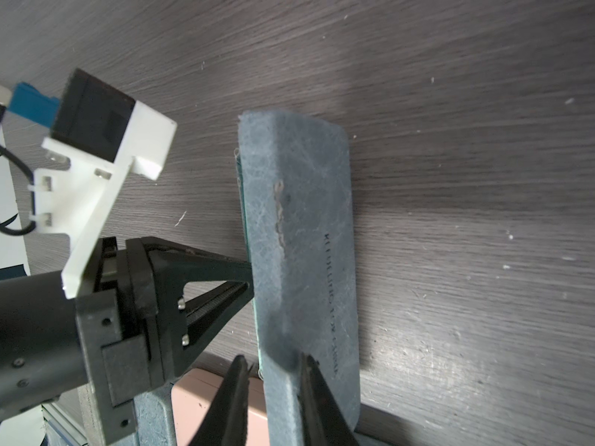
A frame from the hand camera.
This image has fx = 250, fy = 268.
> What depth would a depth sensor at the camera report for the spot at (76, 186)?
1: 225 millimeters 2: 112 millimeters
2
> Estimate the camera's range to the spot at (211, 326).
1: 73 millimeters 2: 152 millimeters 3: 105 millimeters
2
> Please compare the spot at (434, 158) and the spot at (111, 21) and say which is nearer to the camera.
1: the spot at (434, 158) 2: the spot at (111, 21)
1
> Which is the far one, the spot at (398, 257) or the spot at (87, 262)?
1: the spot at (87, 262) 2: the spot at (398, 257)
2
